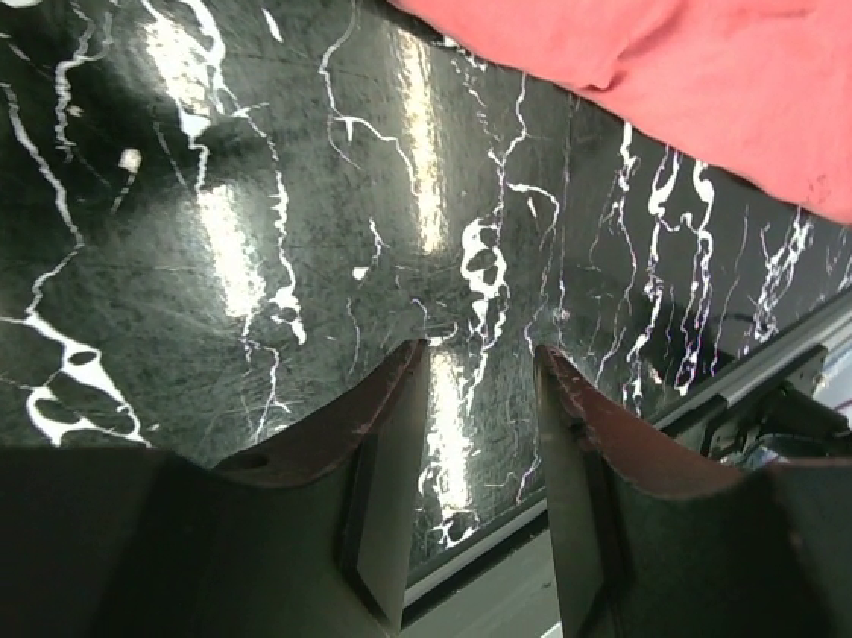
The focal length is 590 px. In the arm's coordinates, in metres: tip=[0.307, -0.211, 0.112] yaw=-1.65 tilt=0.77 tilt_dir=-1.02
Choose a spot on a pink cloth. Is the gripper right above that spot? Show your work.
Pink cloth: pixel (653, 15)
Where the gripper would land: (315, 237)
Gap right in the image ≈ 0.154 m
Gap up in the image ≈ 0.076 m
Image right, in the arm's axes = (cos(yaw), sin(yaw)) = (cos(-1.65), sin(-1.65)) = (-0.079, -0.997)
Image up, in the arm's axes = (-sin(yaw), cos(yaw)) = (0.997, -0.079)
Move = gap right × image right + gap up × image up = 0.154 × (-0.079, -0.997) + 0.076 × (0.997, -0.079) = (0.064, -0.160) m
New position = tip + move = (0.307, -0.211) + (0.064, -0.160) = (0.371, -0.371) m
Distance to move = √(0.064² + (-0.160)²) = 0.172 m
Lined up (within 0.02 m)? 0.172 ≥ 0.02, so no
